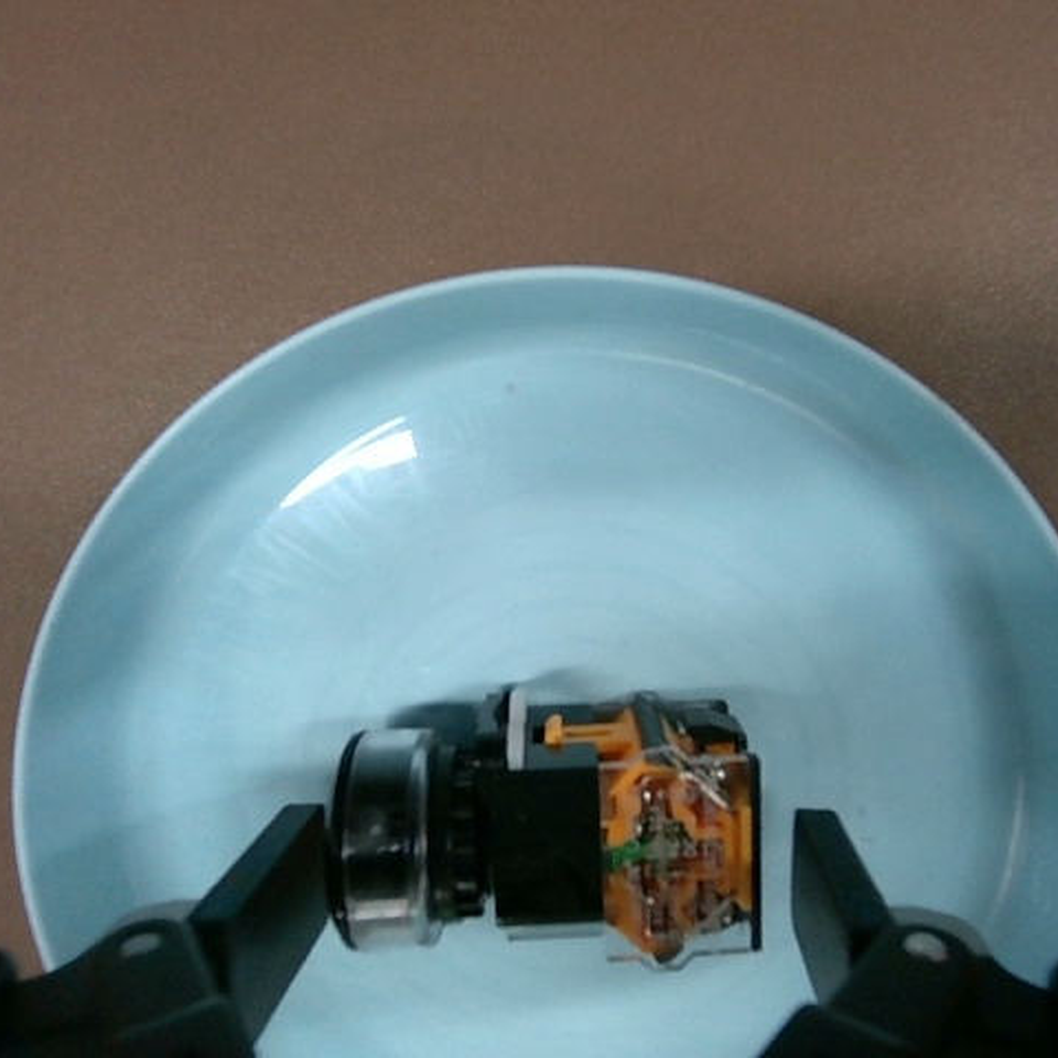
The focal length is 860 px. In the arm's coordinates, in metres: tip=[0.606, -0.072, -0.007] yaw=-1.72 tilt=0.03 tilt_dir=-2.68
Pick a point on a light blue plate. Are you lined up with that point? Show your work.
Light blue plate: pixel (563, 441)
Spot straight below the gripper: (559, 861)
Error right in the picture ≈ 0.003 m
Error up in the picture ≈ 0.080 m
Picture right, in the arm's axes = (cos(yaw), sin(yaw)) = (cos(-1.72), sin(-1.72)) = (-0.149, -0.989)
Picture up, in the arm's axes = (-sin(yaw), cos(yaw)) = (0.989, -0.149)
Move = error right * picture right + error up * picture up = 0.003 * (-0.149, -0.989) + 0.080 * (0.989, -0.149) = (0.079, -0.015) m
Target = tip + move = (0.606, -0.072) + (0.079, -0.015) = (0.685, -0.087) m
Distance to move = sqrt(0.079^2 + (-0.015)^2) = 0.080 m
Lined up (within 0.02 m)? 0.080 >= 0.02, so no
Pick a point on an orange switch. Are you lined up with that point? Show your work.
Orange switch: pixel (563, 847)
Spot straight below the gripper: (559, 861)
Error right in the picture ≈ 0.003 m
Error up in the picture ≈ 0.019 m
Picture right, in the arm's axes = (cos(yaw), sin(yaw)) = (cos(-1.72), sin(-1.72)) = (-0.149, -0.989)
Picture up, in the arm's axes = (-sin(yaw), cos(yaw)) = (0.989, -0.149)
Move = error right * picture right + error up * picture up = 0.003 * (-0.149, -0.989) + 0.019 * (0.989, -0.149) = (0.018, -0.006) m
Target = tip + move = (0.606, -0.072) + (0.018, -0.006) = (0.624, -0.078) m
Distance to move = sqrt(0.018^2 + (-0.006)^2) = 0.019 m
Lined up (within 0.02 m)? 0.019 < 0.02, so yes
